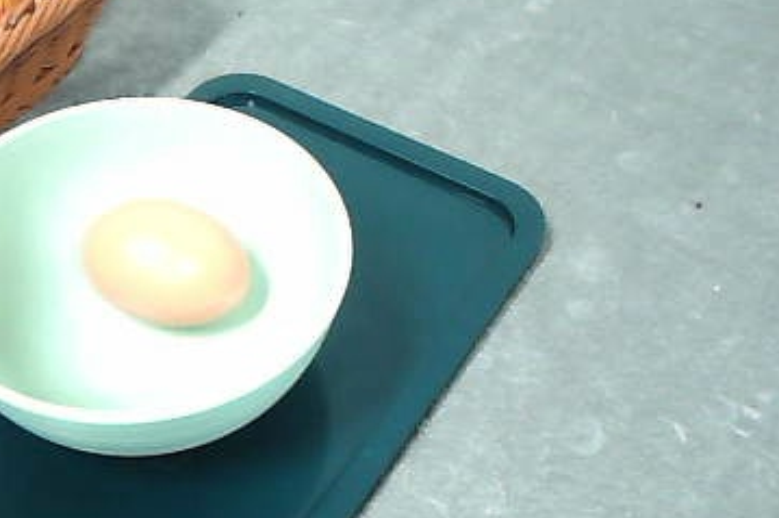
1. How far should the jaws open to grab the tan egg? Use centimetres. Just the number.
4.4
